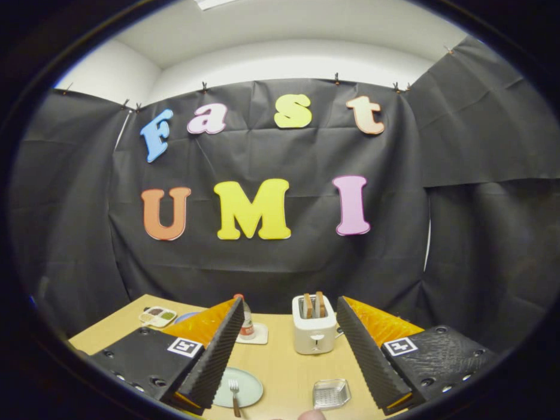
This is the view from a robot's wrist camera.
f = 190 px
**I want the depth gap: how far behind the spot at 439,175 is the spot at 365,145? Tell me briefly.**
Roughly 194 mm.

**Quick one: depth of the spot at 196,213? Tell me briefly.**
About 872 mm.

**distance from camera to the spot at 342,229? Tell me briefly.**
Roughly 821 mm.

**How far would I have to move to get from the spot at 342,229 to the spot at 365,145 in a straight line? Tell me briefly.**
approx 484 mm

